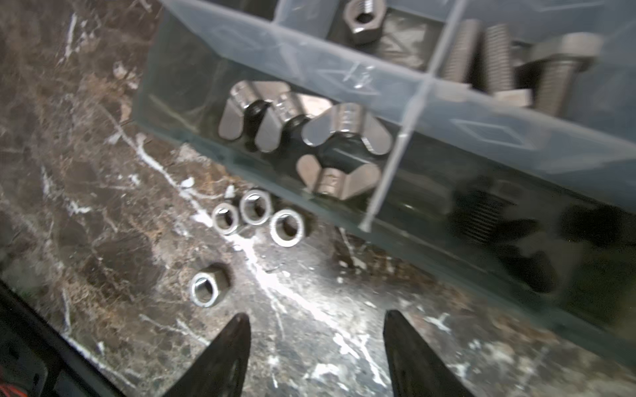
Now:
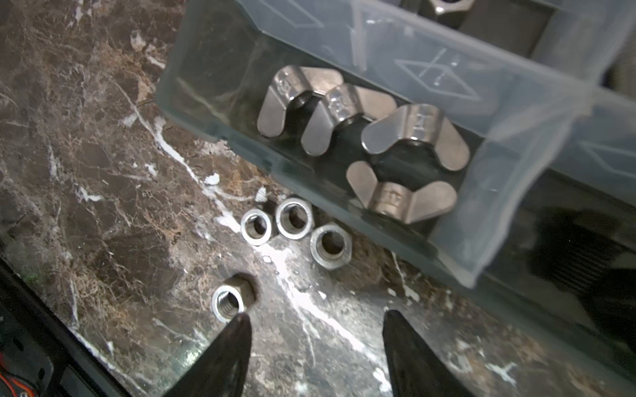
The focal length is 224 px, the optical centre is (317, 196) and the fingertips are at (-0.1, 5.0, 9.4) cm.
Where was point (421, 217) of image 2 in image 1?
[354, 194]
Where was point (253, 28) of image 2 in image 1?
[215, 54]
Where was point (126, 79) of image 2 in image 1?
[111, 103]
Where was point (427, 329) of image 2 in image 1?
[375, 293]
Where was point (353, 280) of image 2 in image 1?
[311, 257]
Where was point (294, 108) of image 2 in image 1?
[251, 115]
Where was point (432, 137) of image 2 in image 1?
[358, 128]
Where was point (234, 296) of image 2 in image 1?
[209, 282]
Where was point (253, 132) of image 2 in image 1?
[220, 139]
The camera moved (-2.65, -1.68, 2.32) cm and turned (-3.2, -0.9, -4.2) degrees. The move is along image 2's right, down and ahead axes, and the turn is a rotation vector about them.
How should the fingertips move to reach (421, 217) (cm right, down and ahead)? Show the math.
In image 1: (354, 194)
Lens distortion: small
With the camera's turn undone = (354, 194) rotated by (3.2, 0.9, 4.2) degrees = (358, 184)
Disparity in x = 358 − 421 = -63 px
Pixels from centre = 358 − 317 = 41 px
Depth = (focal length × move right − pixels from centre × move ahead) ÷ disparity = (224 × (-2.65) − 41 × 2.32) ÷ (-63) = (-593.6 − 95.12) ÷ (-63) = -688.72 ÷ (-63) = 10.9 cm
Right of the camera = (x − centre x) × depth ÷ focal length = (421 − 317) × 10.9 ÷ 224 = 5.1 cm
Down from the camera = (y − centre y) × depth ÷ focal length = (217 − 196) × 10.9 ÷ 224 = 1.0 cm
From the fingertips = (right, down, depth) − fingertips = (5.1, 1.0, 10.9) − (-0.1, 5.0, 9.4) = (5.2, -4.0, 1.5) cm
Between the fingers? no
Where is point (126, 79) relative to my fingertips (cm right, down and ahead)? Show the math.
In image 1: (111, 103)
Lens distortion: small
With the camera's turn undone = (111, 103) rotated by (3.2, 0.9, 4.2) degrees = (120, 74)
Disparity in x = 120 − 126 = -6 px, too small to triangulate
Depth ≈ 17.4 cm
Right of the camera ≈ -14.9 cm
Down from the camera ≈ -8.6 cm
From the fingertips = (right, down, depth) − fingertips = (-14.9, -8.6, 17.4) − (-0.1, 5.0, 9.4) = (-14.8, -13.6, 8.0) cm
Between the fingers? no
